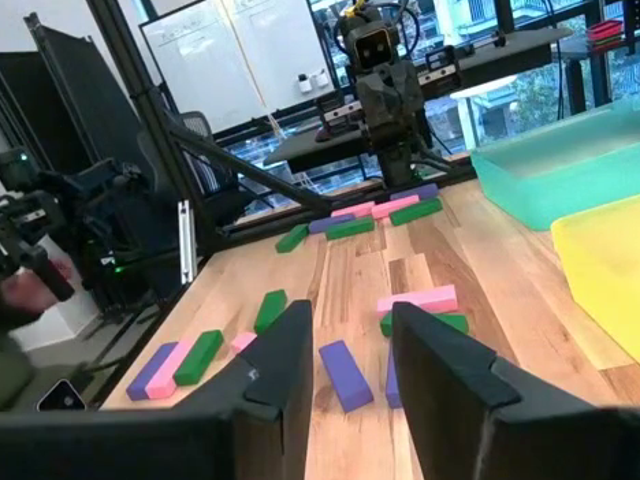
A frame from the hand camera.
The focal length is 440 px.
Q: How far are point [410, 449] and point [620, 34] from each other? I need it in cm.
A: 251.2 cm or so.
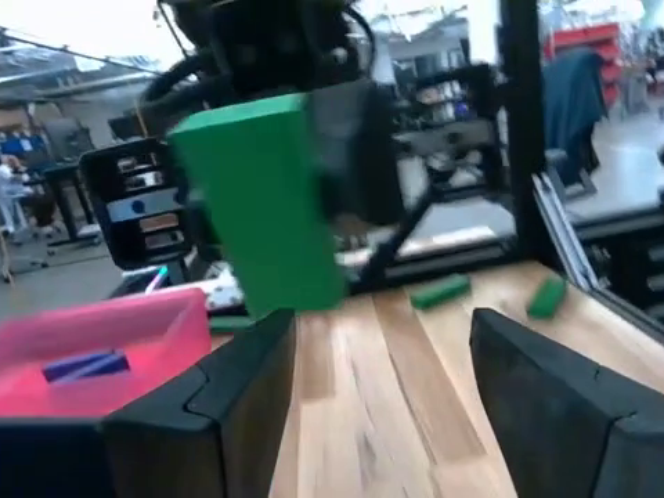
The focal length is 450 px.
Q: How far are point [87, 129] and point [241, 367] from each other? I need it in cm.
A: 529.9 cm or so.
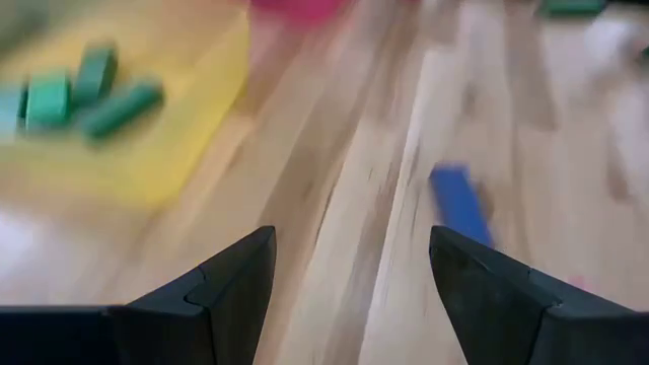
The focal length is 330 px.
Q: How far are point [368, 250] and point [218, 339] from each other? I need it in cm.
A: 16.8 cm or so.
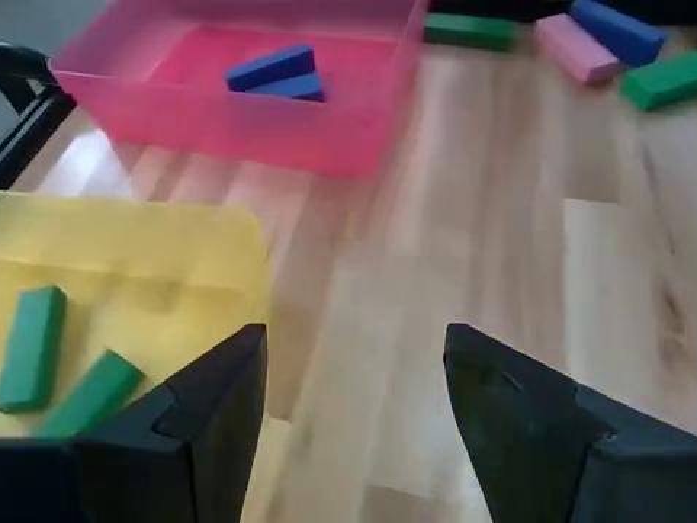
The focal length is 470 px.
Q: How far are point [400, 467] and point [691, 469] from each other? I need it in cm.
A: 19.2 cm or so.
